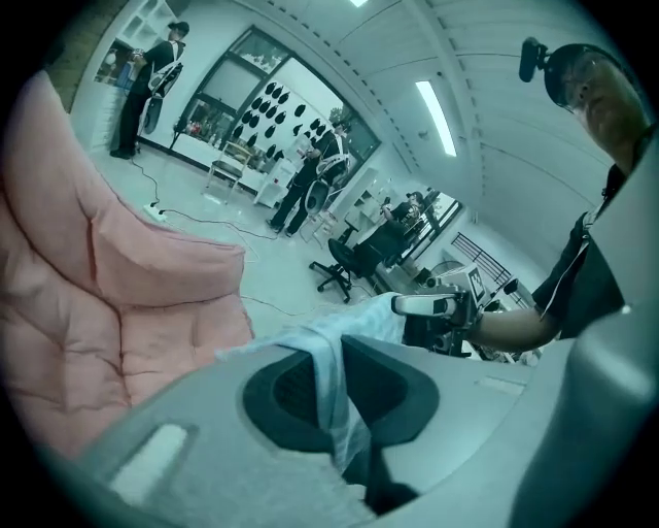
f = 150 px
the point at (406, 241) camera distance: 172.2 centimeters
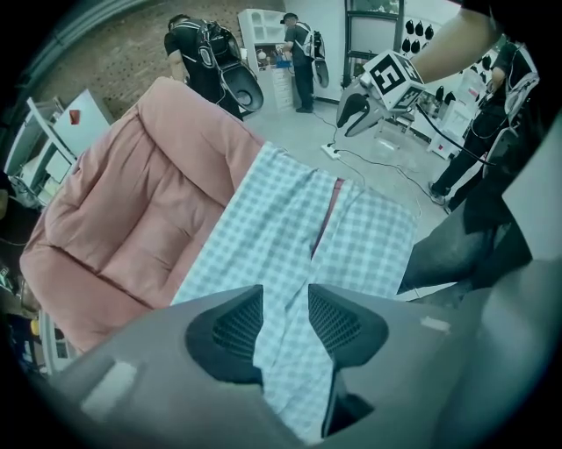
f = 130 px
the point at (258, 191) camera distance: 24.8 centimeters
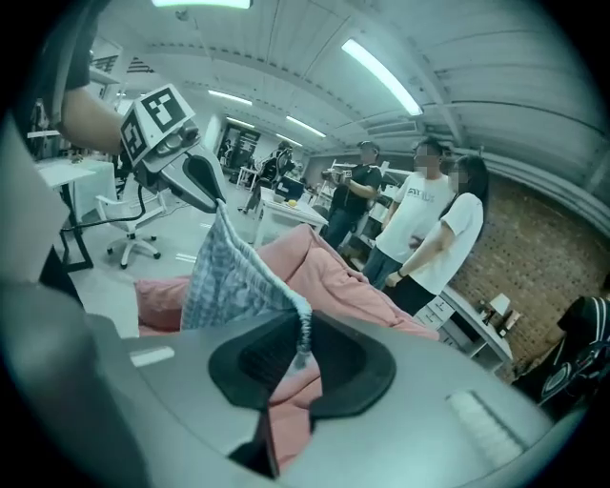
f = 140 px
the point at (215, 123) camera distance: 351.2 centimeters
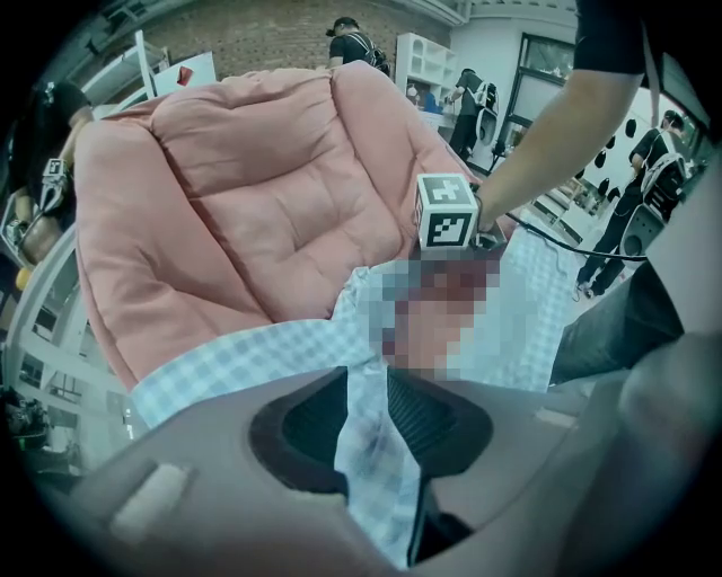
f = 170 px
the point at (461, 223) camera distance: 17.9 centimeters
